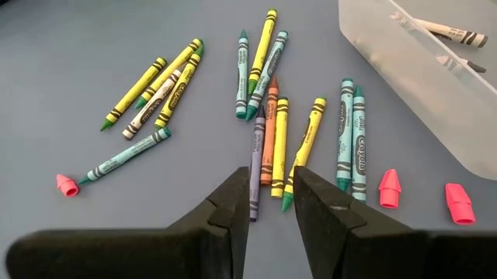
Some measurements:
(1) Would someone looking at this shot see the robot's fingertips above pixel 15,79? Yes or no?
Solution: No
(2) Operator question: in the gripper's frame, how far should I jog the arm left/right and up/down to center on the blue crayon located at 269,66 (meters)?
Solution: Right: 0.008 meters; up: 0.037 meters
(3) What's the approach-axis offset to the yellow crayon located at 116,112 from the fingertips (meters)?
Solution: 0.134 meters
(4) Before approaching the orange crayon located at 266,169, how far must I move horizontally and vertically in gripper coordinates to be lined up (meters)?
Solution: Right: 0.003 meters; down: 0.031 meters
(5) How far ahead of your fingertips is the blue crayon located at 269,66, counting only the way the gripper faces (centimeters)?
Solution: 13.1 centimeters
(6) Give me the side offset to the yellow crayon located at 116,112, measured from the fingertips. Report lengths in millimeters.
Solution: Left: 134 millimeters
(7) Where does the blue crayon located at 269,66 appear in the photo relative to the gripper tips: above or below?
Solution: Above
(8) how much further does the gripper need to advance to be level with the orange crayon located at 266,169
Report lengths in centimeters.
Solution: 7.0 centimeters
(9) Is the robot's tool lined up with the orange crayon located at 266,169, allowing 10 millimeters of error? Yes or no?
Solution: No
